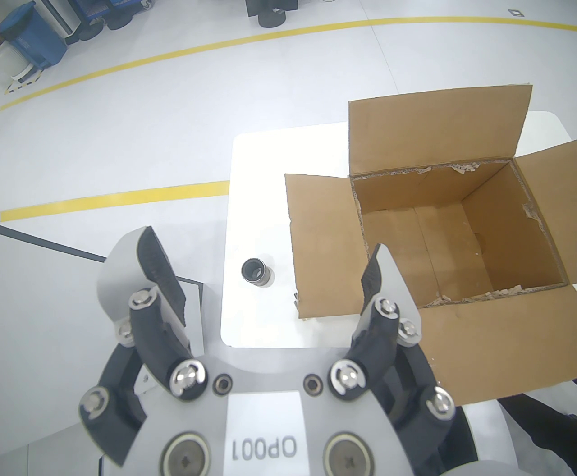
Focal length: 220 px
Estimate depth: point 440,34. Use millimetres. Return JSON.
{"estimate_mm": 1570}

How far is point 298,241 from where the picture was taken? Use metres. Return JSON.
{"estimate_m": 0.319}

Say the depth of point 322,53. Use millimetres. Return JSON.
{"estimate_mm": 1637}

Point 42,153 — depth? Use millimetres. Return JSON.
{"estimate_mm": 1632}

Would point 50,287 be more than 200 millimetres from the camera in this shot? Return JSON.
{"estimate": true}

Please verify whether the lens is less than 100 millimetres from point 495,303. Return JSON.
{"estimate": false}

